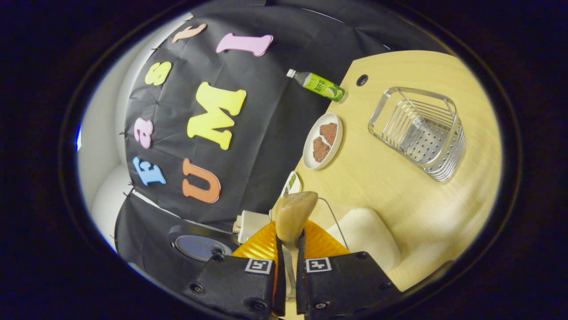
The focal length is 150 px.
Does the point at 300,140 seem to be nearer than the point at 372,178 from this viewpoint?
No

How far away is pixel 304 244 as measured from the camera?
8.8 cm

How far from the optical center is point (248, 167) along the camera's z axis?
777 millimetres

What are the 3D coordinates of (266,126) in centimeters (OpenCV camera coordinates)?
(-10.4, -20.5, 68.4)

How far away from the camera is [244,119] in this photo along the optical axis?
2.191ft

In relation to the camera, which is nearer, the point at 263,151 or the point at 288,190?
the point at 288,190

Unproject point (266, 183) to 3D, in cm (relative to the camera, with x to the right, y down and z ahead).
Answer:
(-11.7, 13.3, 82.1)

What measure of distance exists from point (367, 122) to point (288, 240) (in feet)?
1.065

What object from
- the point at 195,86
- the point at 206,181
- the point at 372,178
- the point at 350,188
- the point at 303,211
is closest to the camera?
the point at 303,211

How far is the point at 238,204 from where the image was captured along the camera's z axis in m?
0.872

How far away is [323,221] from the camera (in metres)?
0.320

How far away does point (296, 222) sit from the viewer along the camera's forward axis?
3.77 inches

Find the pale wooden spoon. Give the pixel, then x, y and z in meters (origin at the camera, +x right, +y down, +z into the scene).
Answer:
[293,215], at (0.005, 0.042, 0.095)

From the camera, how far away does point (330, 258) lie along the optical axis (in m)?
0.062

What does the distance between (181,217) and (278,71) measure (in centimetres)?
134.1

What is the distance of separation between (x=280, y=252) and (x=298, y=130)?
0.677 metres

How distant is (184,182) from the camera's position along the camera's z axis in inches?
30.88

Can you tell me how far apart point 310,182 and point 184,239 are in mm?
468
